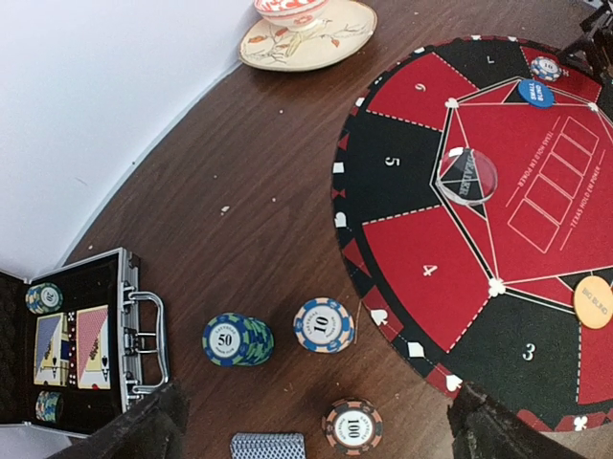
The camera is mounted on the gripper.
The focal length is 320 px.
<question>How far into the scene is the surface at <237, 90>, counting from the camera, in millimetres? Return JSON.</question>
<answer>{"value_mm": 405}</answer>
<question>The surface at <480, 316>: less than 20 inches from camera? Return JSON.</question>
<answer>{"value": true}</answer>
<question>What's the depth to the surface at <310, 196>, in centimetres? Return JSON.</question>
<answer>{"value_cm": 31.6}</answer>
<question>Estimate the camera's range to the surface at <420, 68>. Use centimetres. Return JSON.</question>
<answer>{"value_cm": 34.9}</answer>
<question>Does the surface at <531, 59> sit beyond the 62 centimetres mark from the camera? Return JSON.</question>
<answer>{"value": false}</answer>
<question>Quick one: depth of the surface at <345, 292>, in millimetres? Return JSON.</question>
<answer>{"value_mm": 274}</answer>
